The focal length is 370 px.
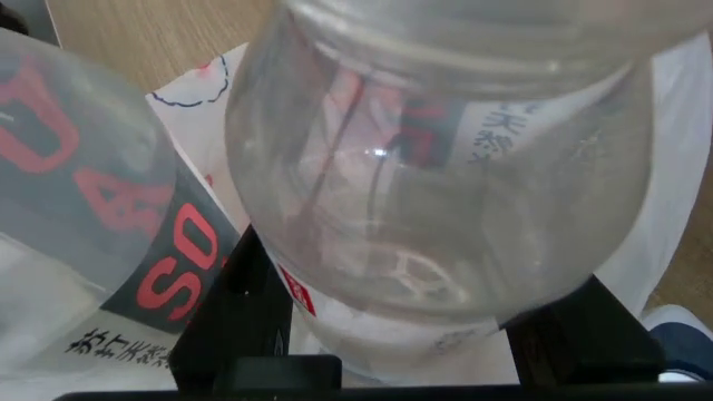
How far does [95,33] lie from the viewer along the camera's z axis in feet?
1.07

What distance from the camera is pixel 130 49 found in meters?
0.31

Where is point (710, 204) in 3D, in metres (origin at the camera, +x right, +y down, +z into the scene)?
(0.211, 0.003, 0.215)

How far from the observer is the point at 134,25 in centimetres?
33.0

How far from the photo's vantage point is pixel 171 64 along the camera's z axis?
301 mm

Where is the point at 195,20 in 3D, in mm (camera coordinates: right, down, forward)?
(-146, -164, 329)

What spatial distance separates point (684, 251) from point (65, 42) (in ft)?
1.60

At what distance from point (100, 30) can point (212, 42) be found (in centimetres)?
11.1

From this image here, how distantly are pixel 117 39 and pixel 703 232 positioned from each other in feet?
1.50

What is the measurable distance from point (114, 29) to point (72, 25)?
0.140ft

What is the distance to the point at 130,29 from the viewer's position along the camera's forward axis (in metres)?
0.33

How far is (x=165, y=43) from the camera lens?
12.37 inches

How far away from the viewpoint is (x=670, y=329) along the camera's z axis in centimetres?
12.2

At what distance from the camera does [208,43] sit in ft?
1.02
